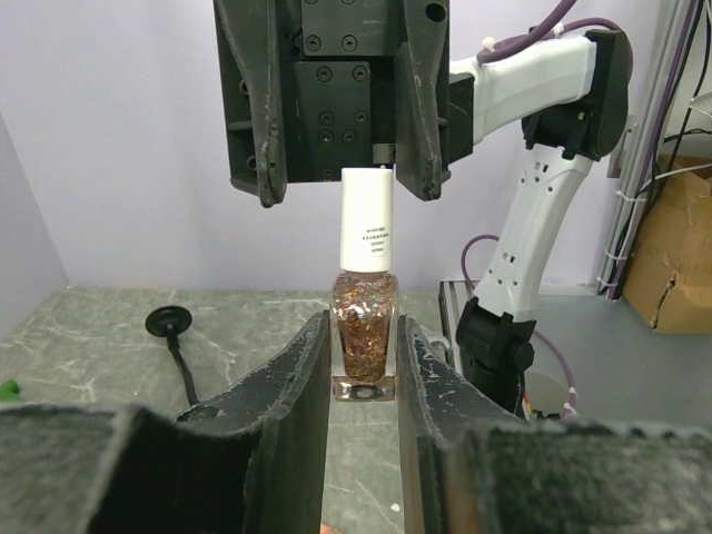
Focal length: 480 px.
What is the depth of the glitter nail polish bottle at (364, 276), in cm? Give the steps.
Real size ~ 7.0 cm
Opposite edges: (364, 169), (364, 401)
Size in pixels = 401 - 169 = 232 px
Distance from the camera = focal length * real size / size in pixels = 480 * 7.0 / 232 = 14.5 cm
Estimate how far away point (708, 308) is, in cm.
71.7
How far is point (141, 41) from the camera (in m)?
0.695
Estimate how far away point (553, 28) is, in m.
0.456
